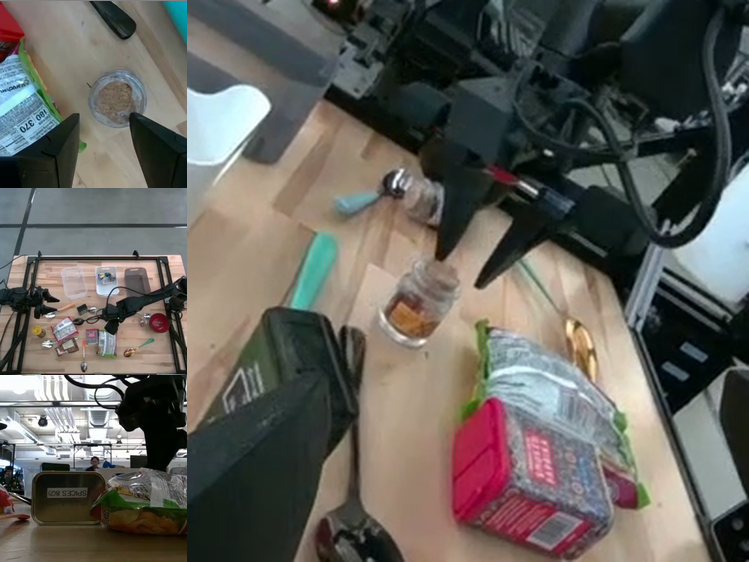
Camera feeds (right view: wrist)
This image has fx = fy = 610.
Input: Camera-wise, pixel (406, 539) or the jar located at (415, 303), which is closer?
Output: Pixel (406, 539).
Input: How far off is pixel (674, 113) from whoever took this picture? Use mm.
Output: 323 mm.
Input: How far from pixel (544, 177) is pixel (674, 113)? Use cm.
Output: 9.0 cm.
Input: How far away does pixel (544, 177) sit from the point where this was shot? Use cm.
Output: 38.4 cm.
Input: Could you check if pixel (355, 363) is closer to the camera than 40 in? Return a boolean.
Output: True
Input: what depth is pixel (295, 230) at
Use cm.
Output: 46.7 cm.
